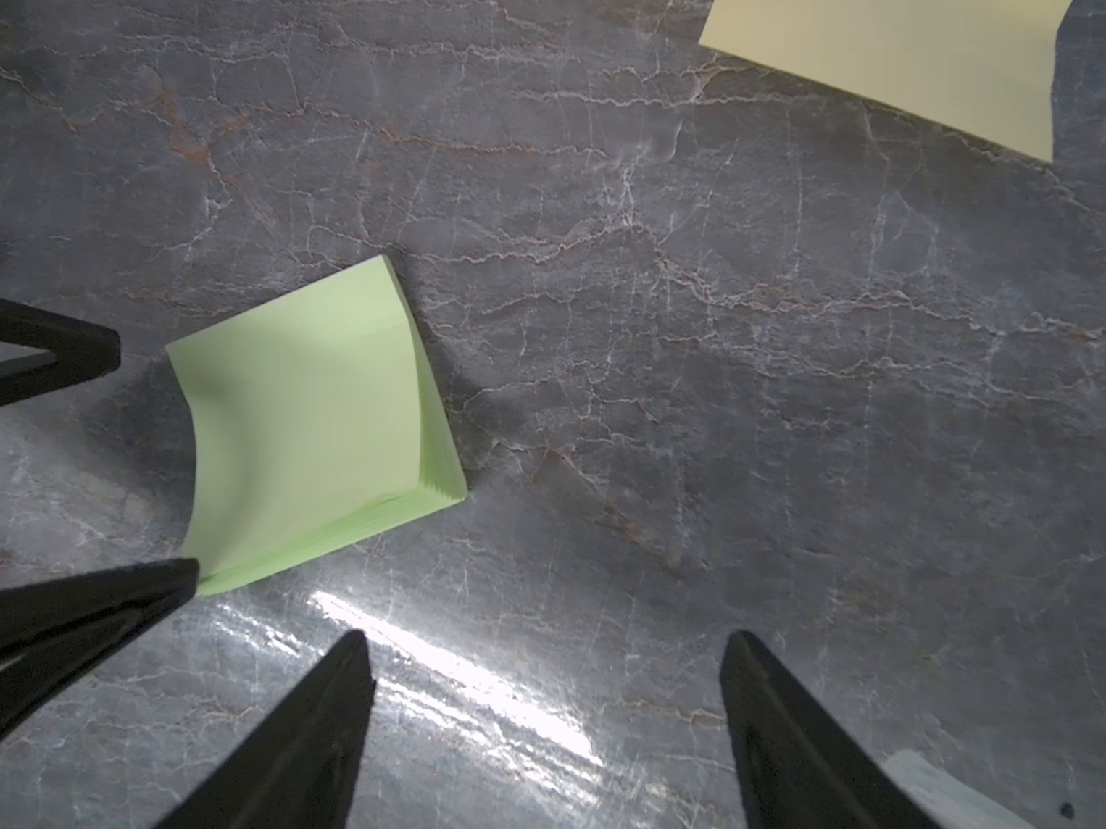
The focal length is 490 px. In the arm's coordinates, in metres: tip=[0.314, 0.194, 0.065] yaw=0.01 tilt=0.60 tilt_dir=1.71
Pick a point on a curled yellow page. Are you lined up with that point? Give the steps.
Curled yellow page: pixel (933, 36)
Going straight down, the gripper lands at: (562, 584)
Gap right in the image ≈ 0.117 m
Gap up in the image ≈ 0.158 m
Image right, in the arm's axes = (cos(yaw), sin(yaw)) = (cos(0.01), sin(0.01)) = (1.000, 0.010)
Image up, in the arm's axes = (-sin(yaw), cos(yaw)) = (-0.010, 1.000)
Move = gap right · image right + gap up · image up = 0.117 · (1.000, 0.010) + 0.158 · (-0.010, 1.000) = (0.115, 0.159) m
New position = tip + move = (0.314, 0.194) + (0.115, 0.159) = (0.429, 0.353) m
Distance to move = √(0.115² + 0.159²) = 0.196 m
Lined up (within 0.02 m)? 0.196 ≥ 0.02, so no
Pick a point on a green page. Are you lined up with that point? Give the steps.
Green page: pixel (325, 440)
Going straight down, the gripper lands at: (562, 584)
Gap right in the image ≈ -0.071 m
Gap up in the image ≈ 0.040 m
Image right, in the arm's axes = (cos(yaw), sin(yaw)) = (cos(0.01), sin(0.01)) = (1.000, 0.010)
Image up, in the arm's axes = (-sin(yaw), cos(yaw)) = (-0.010, 1.000)
Move = gap right · image right + gap up · image up = -0.071 · (1.000, 0.010) + 0.040 · (-0.010, 1.000) = (-0.071, 0.039) m
New position = tip + move = (0.314, 0.194) + (-0.071, 0.039) = (0.243, 0.233) m
Distance to move = √((-0.071)² + 0.039²) = 0.081 m
Lined up (within 0.02 m)? 0.081 ≥ 0.02, so no
